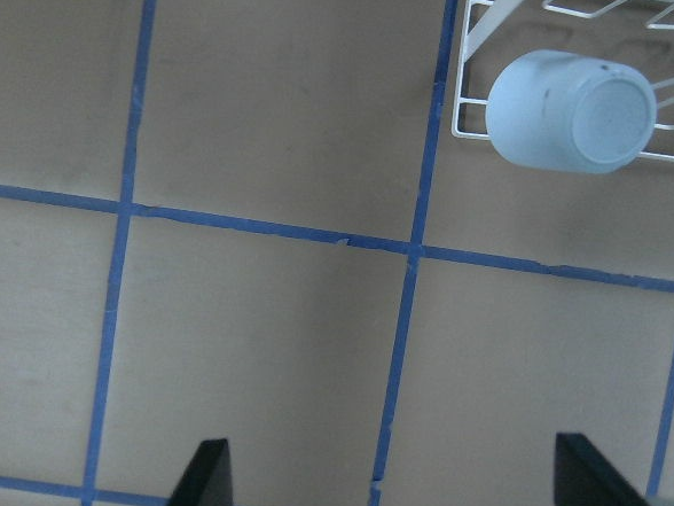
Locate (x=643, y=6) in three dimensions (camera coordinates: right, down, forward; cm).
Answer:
(24.8, -20.0, 42.5)

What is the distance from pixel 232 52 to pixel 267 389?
27.5cm

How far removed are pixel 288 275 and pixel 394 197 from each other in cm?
10.8

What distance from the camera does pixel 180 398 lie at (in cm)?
44.5

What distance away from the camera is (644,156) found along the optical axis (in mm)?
432

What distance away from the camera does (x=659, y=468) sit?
1.482 feet

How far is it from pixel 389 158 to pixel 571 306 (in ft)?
0.645

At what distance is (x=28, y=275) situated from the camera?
438 mm

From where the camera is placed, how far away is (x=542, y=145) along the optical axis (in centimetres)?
30.1

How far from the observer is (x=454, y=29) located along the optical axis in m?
0.427

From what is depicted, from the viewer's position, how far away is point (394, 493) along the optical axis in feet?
1.481

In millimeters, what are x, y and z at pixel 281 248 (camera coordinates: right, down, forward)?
(-45, -4, 438)

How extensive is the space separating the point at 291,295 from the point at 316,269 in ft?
0.099

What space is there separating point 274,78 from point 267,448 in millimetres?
304

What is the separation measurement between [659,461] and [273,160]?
0.418 metres

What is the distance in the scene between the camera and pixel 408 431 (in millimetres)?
448

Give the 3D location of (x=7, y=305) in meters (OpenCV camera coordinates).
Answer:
(-0.268, 0.043, 0.439)

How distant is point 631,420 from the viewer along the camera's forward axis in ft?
1.474
